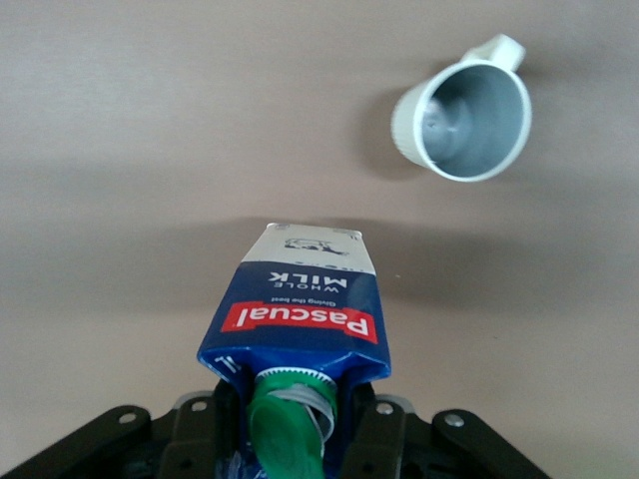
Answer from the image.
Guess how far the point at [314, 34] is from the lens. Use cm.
Around 33.9 centimeters.

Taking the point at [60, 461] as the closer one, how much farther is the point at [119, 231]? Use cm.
Around 29.3 centimeters.

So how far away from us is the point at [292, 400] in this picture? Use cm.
Around 12.1 centimeters.

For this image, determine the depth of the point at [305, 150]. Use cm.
Around 36.6 centimeters.

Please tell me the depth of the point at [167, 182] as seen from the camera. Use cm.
Around 37.1 centimeters.

